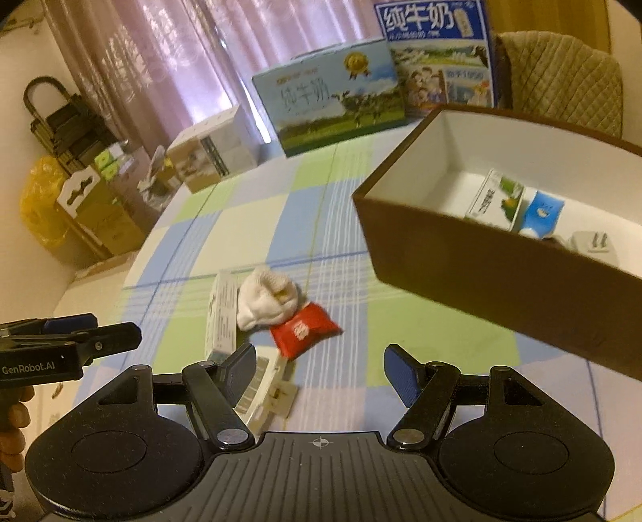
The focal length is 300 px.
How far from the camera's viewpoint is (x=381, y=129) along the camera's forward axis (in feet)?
1.886

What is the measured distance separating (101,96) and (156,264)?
5.769 feet

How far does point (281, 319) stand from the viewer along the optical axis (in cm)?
30.7

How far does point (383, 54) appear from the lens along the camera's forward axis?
0.449 meters

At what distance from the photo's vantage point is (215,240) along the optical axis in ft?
1.662

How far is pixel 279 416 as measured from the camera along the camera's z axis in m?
0.267

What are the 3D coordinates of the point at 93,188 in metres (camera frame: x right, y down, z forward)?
(-1.129, -0.449, 1.142)

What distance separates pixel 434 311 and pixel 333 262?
0.476 ft

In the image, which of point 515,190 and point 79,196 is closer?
point 515,190

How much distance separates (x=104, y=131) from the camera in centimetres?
147.8

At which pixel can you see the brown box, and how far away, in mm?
(502, 273), 204 mm

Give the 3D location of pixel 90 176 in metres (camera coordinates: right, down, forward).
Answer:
(-1.265, -0.559, 1.235)

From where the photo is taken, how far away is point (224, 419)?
0.209 ft

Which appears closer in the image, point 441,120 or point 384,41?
point 441,120

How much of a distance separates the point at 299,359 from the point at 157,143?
1.853 meters

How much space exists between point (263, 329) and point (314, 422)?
5.25 inches

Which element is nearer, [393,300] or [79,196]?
[393,300]

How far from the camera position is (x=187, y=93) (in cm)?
133.3
